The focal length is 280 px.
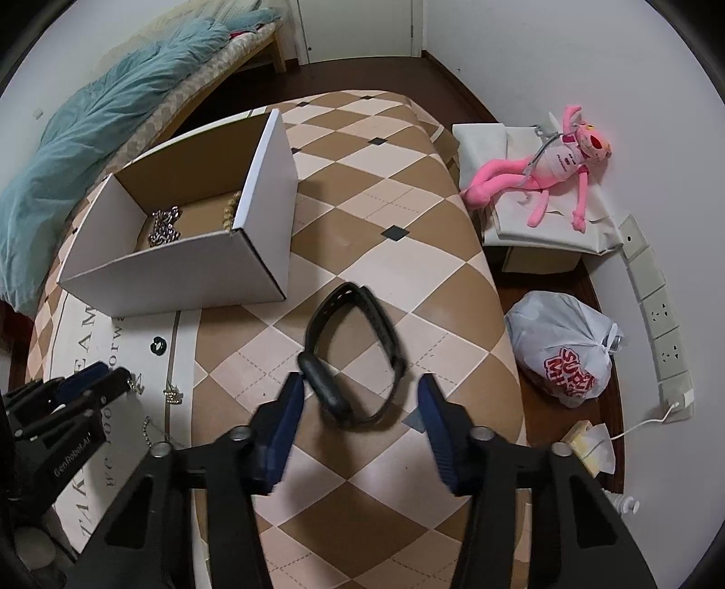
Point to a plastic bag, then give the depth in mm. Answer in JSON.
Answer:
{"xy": [567, 354], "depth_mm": 402}

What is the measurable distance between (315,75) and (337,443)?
202.8 cm

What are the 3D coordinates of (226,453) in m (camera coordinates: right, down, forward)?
(-0.037, 0.041, 0.064)

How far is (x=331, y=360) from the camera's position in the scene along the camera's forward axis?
15.2 centimetres

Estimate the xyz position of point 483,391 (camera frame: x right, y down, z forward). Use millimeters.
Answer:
(65, 44, 133)

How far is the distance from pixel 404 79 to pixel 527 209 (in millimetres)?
1365

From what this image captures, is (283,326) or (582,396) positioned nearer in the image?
(283,326)

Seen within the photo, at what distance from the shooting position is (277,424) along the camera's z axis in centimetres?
8.1

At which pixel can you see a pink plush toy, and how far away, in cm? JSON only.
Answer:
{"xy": [544, 172], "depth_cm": 49.3}

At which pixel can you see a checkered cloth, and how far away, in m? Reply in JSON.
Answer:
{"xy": [363, 204], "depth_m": 0.198}

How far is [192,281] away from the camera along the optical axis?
0.443 feet

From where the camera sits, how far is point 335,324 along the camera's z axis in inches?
6.31

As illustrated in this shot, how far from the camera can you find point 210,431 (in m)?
0.14

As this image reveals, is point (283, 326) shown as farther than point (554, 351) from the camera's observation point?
No

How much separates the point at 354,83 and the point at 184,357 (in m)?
1.71

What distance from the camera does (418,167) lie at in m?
0.21

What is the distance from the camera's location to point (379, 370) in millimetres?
147

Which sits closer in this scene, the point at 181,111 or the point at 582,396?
the point at 582,396

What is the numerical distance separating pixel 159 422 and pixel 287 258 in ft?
0.47

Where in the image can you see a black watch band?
[349, 358]

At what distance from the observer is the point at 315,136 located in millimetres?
246
